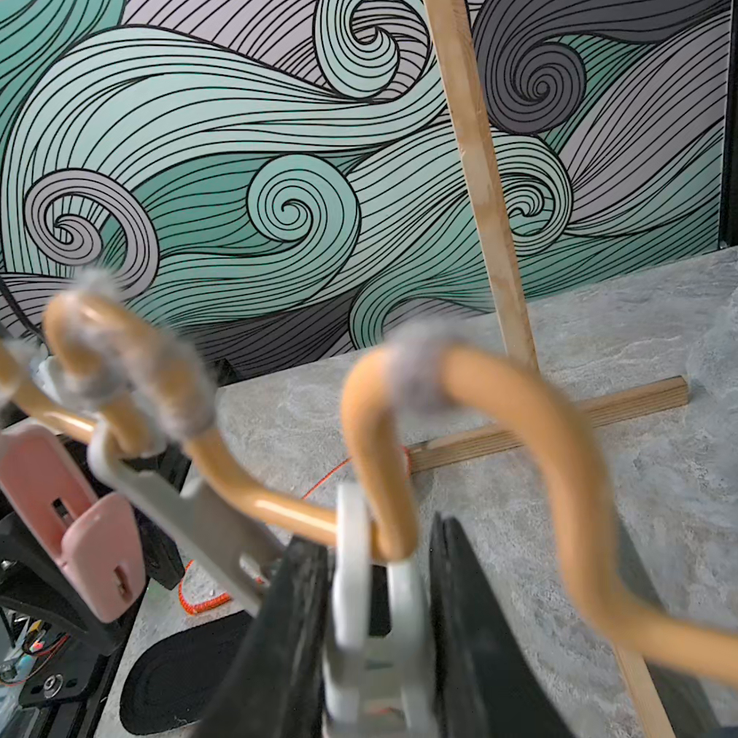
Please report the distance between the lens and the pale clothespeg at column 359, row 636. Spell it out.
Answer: three inches
